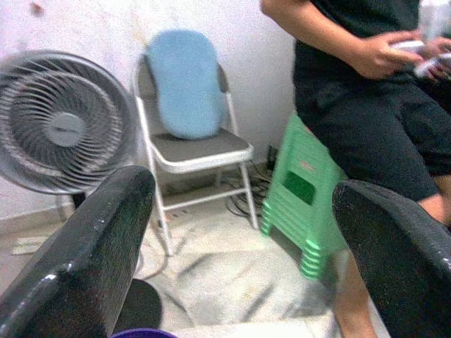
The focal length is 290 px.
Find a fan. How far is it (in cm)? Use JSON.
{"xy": [68, 119], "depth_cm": 50.8}
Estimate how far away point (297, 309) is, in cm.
91.2
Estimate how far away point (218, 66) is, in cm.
117.9
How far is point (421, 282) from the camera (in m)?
0.062
